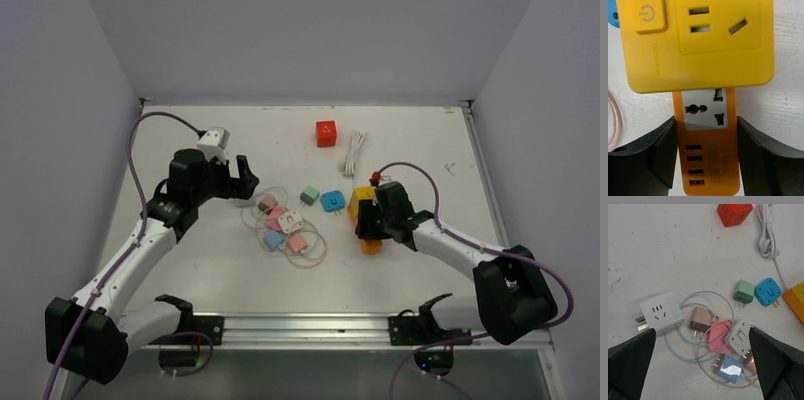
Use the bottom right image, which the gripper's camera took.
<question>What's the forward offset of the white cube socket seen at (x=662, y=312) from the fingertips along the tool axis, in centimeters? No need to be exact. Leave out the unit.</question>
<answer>8</answer>
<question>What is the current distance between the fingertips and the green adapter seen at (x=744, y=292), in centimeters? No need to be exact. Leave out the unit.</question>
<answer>23</answer>
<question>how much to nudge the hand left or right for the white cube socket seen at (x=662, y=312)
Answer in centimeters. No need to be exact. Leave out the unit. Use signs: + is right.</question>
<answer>-7</answer>
